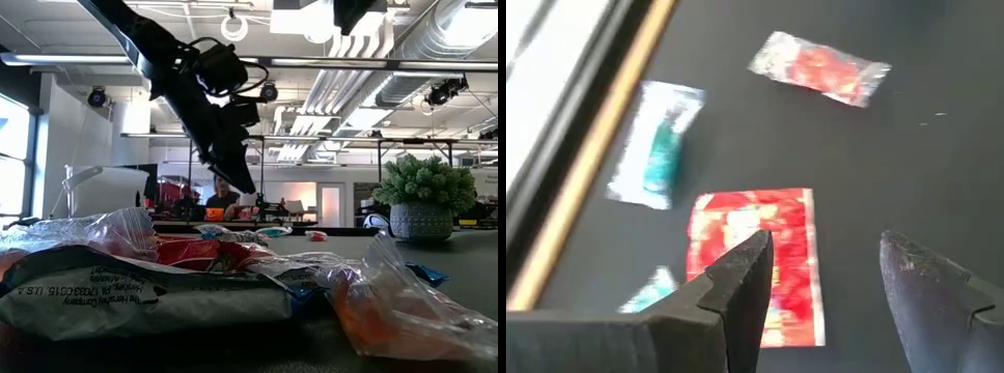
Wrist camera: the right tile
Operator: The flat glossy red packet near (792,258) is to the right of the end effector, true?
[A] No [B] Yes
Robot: [A]
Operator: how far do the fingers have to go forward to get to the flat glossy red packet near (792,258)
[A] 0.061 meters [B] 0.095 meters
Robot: [A]
